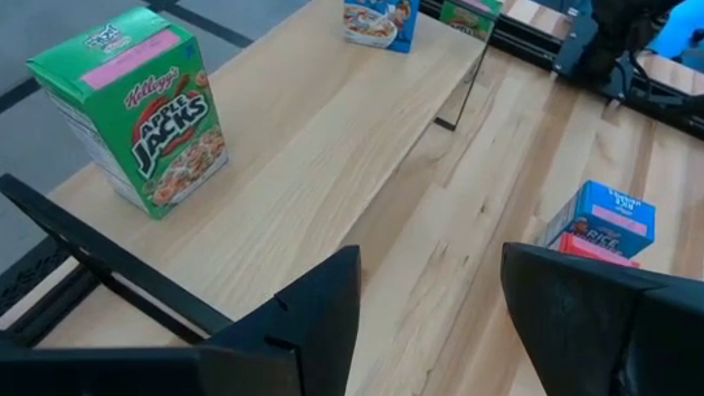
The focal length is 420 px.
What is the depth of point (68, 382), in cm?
3.5
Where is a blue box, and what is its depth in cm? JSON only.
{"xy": [603, 214], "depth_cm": 40.6}
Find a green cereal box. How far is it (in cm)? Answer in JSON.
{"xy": [121, 77], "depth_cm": 21.4}
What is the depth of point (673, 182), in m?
0.63
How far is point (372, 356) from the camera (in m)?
0.42
